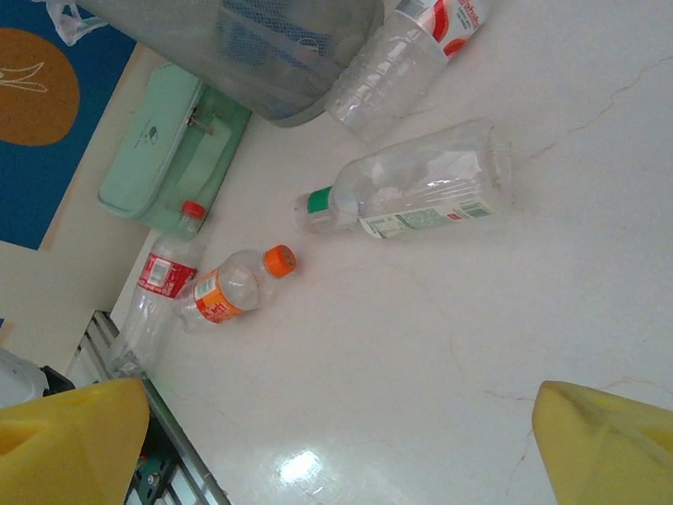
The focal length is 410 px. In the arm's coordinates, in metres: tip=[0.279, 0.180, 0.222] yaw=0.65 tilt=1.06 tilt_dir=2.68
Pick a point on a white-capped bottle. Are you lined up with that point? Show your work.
White-capped bottle: pixel (447, 176)
Going straight down, the gripper lands at: (560, 427)
Error right in the picture ~ -0.030 m
Error up in the picture ~ 0.164 m
Picture right, in the arm's axes = (cos(yaw), sin(yaw)) = (cos(0.65), sin(0.65)) = (0.796, 0.605)
Picture up, in the arm's axes = (-sin(yaw), cos(yaw)) = (-0.605, 0.796)
Move = error right * picture right + error up * picture up = -0.030 * (0.796, 0.605) + 0.164 * (-0.605, 0.796) = (-0.123, 0.112) m
Target = tip + move = (0.279, 0.180) + (-0.123, 0.112) = (0.156, 0.292) m
Distance to move = sqrt((-0.123)**2 + 0.112**2) = 0.166 m
Lined up (within 0.02 m)? 0.166 >= 0.02, so no
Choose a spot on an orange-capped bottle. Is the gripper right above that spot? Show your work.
Orange-capped bottle: pixel (237, 288)
Going straight down, the gripper lands at: (560, 427)
Error right in the picture ~ -0.265 m
Error up in the picture ~ 0.134 m
Picture right, in the arm's axes = (cos(yaw), sin(yaw)) = (cos(0.65), sin(0.65)) = (0.796, 0.605)
Picture up, in the arm's axes = (-sin(yaw), cos(yaw)) = (-0.605, 0.796)
Move = error right * picture right + error up * picture up = -0.265 * (0.796, 0.605) + 0.134 * (-0.605, 0.796) = (-0.292, -0.054) m
Target = tip + move = (0.279, 0.180) + (-0.292, -0.054) = (-0.013, 0.126) m
Distance to move = sqrt((-0.292)**2 + (-0.054)**2) = 0.297 m
Lined up (within 0.02 m)? 0.297 >= 0.02, so no
